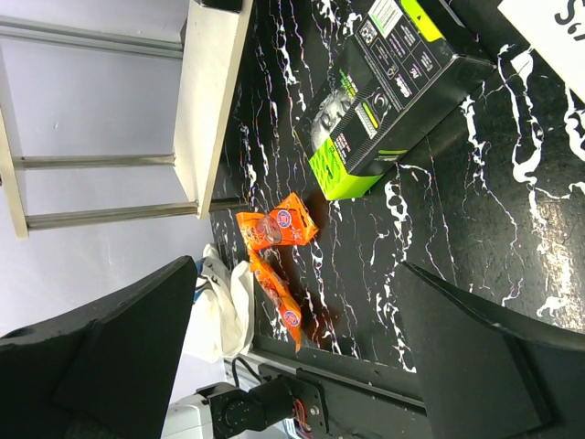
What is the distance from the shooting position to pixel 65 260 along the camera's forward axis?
27.96 inches

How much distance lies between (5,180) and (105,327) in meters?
0.514

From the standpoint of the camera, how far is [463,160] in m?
0.304

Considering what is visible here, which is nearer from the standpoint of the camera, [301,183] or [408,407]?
[408,407]

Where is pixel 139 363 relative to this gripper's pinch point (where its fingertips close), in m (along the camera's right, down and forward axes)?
(-0.042, 0.019, -0.051)

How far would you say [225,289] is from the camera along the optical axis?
68.9cm

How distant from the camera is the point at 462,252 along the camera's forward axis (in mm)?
315

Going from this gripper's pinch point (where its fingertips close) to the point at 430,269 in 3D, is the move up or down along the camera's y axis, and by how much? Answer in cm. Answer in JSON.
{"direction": "down", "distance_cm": 2.5}

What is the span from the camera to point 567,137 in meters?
0.240

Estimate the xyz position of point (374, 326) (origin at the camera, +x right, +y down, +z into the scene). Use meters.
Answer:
(0.091, 0.120, 0.418)

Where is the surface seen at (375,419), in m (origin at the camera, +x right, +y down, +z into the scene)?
(0.096, 0.238, 0.432)

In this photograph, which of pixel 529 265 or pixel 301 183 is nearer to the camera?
pixel 529 265

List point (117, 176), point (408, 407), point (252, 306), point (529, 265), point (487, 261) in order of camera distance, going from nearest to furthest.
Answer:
point (529, 265) < point (487, 261) < point (408, 407) < point (252, 306) < point (117, 176)

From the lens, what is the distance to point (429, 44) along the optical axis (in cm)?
25.7

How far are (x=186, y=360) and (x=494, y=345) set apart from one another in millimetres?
840

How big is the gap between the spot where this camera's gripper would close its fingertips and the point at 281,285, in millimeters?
412

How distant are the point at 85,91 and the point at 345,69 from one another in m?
0.682

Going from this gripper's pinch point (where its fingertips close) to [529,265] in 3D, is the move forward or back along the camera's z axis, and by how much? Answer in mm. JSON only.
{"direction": "forward", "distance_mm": 121}

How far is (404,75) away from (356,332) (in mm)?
302

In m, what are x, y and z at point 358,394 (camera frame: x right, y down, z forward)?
(0.080, 0.219, 0.455)

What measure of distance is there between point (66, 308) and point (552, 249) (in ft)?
2.604

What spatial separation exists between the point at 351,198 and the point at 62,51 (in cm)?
73.5

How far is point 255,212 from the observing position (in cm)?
63.1

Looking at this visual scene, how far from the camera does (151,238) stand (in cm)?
80.3

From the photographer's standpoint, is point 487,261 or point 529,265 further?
point 487,261

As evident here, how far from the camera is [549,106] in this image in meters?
0.246

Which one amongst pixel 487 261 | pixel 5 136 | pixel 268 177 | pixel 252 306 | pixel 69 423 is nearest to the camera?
pixel 69 423
